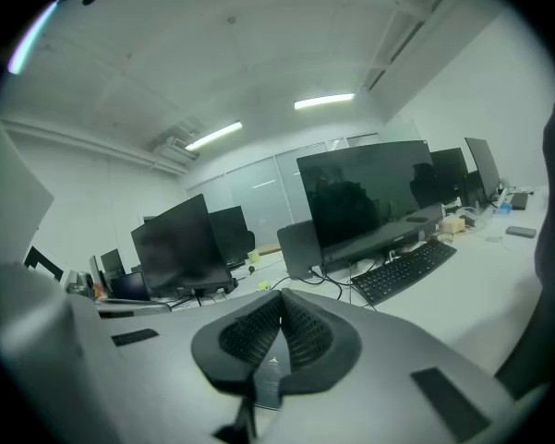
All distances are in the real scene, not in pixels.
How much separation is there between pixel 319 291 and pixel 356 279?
0.491ft

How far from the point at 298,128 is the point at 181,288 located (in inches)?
145.43

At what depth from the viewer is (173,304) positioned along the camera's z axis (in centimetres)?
63.6

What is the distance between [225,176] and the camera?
3.238 metres

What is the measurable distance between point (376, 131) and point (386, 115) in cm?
65.9

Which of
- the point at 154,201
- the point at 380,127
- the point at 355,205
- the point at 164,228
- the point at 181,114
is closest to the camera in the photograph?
the point at 355,205

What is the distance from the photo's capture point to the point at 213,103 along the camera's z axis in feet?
7.461

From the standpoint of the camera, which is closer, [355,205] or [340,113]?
[355,205]

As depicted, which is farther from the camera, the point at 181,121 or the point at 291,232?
the point at 181,121

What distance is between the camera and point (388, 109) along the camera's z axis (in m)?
2.520

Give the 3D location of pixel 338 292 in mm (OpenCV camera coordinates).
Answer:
(217, 252, 449)

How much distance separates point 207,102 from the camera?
7.092 ft

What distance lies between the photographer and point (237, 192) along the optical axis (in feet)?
10.636

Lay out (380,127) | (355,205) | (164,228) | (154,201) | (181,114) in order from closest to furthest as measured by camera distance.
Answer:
(355,205), (164,228), (181,114), (154,201), (380,127)

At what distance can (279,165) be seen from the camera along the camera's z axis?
312.9 centimetres

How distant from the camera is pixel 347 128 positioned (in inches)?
114.91

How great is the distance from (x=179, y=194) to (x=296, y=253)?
4013 mm

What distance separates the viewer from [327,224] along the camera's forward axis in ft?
1.470

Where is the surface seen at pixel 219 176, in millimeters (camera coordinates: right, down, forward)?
(-1448, -1122, 3253)

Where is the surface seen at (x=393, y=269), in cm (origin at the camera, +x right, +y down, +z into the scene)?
(40.7, 16.7, 39.4)

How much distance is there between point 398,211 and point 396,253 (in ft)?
0.596

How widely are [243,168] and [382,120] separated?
4.023 meters
